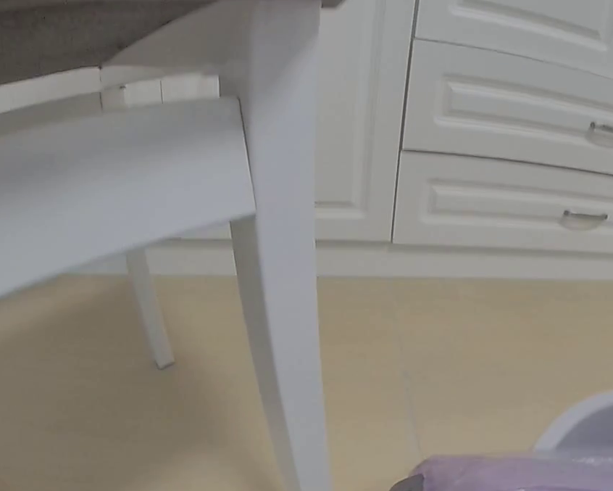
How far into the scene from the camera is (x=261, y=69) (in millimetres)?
115

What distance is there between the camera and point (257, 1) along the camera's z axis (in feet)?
0.345

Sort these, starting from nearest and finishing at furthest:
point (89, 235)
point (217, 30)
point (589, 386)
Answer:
1. point (89, 235)
2. point (217, 30)
3. point (589, 386)

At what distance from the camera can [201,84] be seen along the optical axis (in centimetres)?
62.4

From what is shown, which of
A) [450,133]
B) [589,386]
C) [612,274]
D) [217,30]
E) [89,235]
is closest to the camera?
[89,235]

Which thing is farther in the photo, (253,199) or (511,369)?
(511,369)

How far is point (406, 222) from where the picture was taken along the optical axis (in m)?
0.686

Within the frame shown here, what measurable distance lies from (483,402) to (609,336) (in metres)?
0.328

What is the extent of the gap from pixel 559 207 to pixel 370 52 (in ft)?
1.510

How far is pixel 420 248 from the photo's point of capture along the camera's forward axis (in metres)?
0.718

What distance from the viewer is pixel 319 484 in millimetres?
218

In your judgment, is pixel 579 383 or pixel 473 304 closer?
pixel 579 383

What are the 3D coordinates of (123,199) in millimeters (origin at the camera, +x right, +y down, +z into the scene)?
(-52, -13, 107)

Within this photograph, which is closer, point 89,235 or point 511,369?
point 89,235

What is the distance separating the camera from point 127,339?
627 mm

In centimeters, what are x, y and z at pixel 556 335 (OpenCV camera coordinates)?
(43.3, 15.5, 54.7)

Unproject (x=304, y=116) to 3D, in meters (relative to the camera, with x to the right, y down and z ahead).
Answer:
(-0.002, -0.044, 0.129)

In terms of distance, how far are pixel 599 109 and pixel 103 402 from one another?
935 mm

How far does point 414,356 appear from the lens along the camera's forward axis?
0.542 metres

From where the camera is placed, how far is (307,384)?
6.97 inches

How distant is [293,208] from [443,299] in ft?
2.002

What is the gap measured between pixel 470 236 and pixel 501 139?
19.7cm

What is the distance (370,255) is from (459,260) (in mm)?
183
